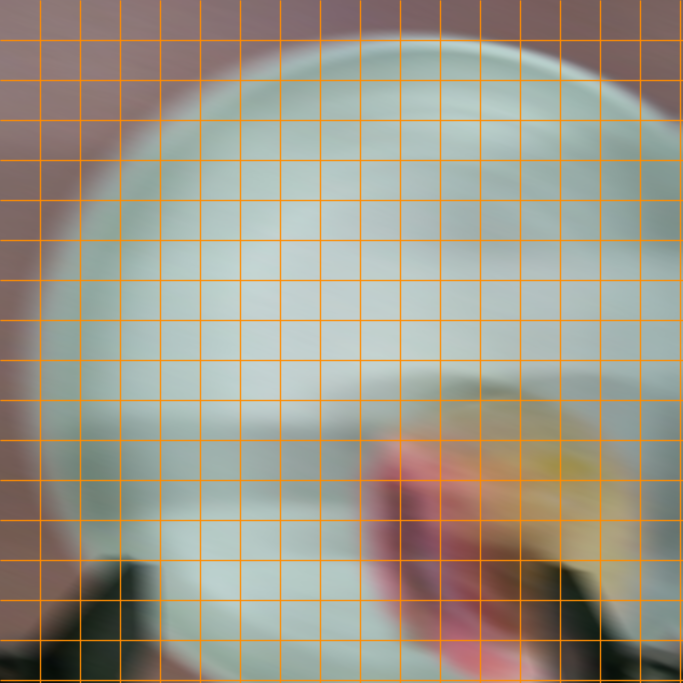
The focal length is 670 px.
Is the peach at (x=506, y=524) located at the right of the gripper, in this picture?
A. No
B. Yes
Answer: B. Yes
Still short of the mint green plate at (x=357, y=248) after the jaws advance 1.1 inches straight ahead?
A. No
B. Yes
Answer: B. Yes
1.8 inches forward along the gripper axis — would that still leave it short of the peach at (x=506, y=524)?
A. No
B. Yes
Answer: A. No
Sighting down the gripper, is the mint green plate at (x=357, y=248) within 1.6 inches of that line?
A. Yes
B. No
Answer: B. No
